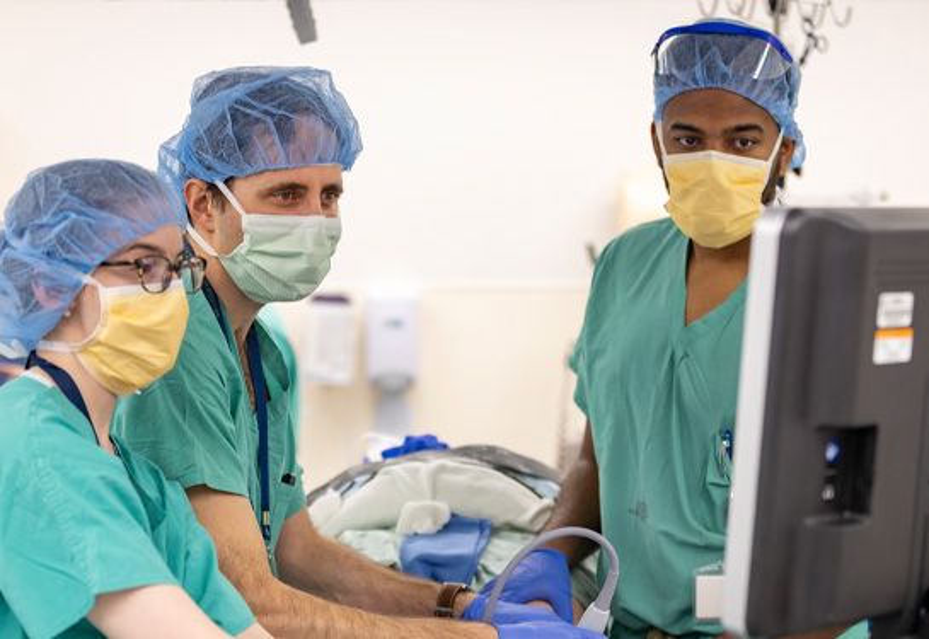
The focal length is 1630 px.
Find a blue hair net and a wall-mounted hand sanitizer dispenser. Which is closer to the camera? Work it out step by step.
Blue hair net: at (261, 125), depth ≈ 203.6 cm
Wall-mounted hand sanitizer dispenser: at (392, 356), depth ≈ 421.1 cm
Comparison: 203.6 < 421.1
Closer to the camera: blue hair net
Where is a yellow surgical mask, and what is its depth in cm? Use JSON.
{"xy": [132, 336], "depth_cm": 178.2}
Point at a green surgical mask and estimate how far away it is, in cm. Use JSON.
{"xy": [278, 253], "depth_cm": 204.1}
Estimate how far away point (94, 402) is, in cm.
179.5
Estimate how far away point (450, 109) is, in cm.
411.6
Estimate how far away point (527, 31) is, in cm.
384.1
